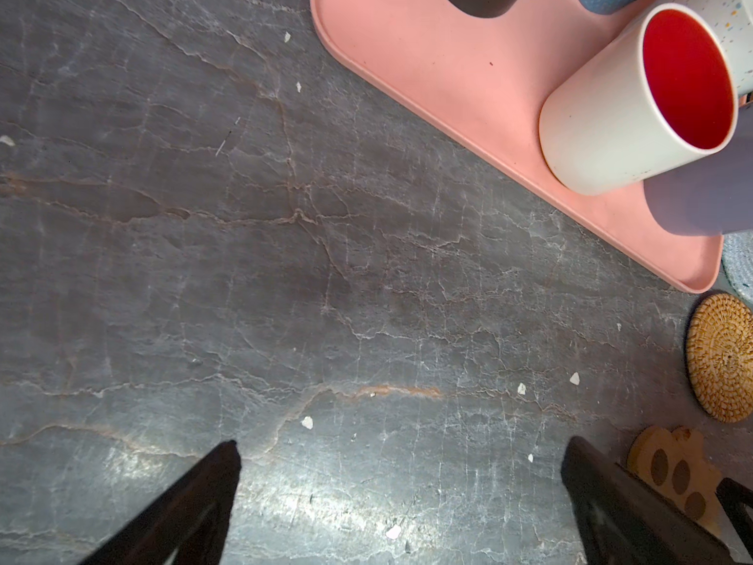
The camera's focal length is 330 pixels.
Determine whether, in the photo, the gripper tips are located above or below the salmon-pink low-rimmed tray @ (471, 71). In the photo, the gripper tips are below the salmon-pink low-rimmed tray @ (471, 71).
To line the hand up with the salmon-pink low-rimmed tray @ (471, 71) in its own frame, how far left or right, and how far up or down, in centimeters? Move 5.4 cm right and 10.0 cm up.
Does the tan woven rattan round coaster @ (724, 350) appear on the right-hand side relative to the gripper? yes
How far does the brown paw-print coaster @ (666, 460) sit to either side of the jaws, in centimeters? Just about 21.1 cm right.
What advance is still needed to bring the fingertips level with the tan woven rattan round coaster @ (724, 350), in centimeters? 17.2 cm or so.
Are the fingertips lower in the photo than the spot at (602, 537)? No.
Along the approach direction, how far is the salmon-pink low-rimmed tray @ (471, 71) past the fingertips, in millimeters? 210 mm in the pointing direction.
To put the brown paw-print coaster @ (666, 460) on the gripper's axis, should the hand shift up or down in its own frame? Go down.
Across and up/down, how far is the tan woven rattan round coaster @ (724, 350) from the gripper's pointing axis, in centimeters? Shift 29.7 cm right and 10.8 cm down.
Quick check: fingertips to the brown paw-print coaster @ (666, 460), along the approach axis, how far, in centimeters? Approx. 10.5 cm.
